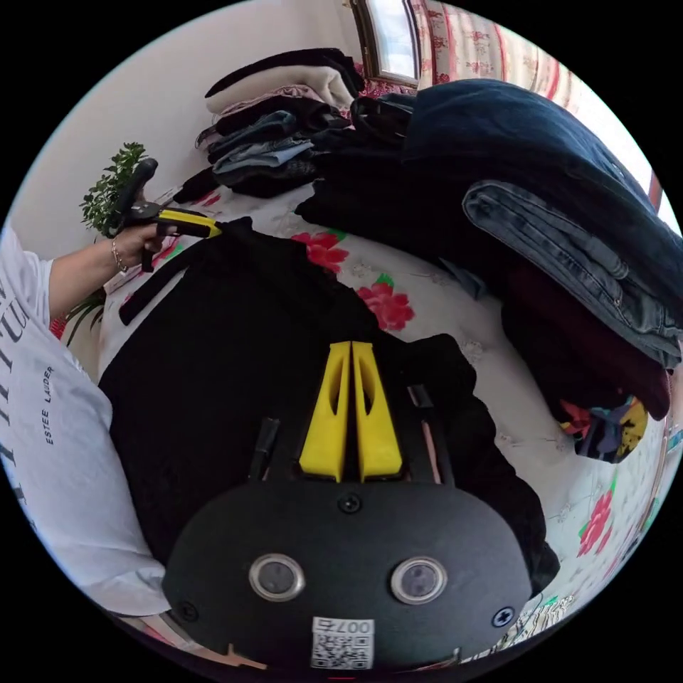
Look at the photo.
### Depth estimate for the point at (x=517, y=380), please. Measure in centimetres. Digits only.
21.1

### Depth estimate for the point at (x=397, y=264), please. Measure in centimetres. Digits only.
31.5

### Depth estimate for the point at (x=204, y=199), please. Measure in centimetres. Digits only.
61.6

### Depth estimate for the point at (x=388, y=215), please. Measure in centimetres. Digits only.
26.9

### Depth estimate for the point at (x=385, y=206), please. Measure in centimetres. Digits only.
26.2

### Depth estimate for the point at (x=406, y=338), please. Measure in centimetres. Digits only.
25.4

